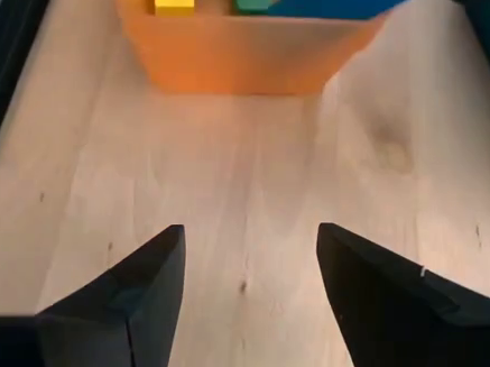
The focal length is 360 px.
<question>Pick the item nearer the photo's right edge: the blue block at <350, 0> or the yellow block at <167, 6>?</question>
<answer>The blue block</answer>
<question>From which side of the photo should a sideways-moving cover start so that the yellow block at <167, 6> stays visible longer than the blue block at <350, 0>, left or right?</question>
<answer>Right</answer>
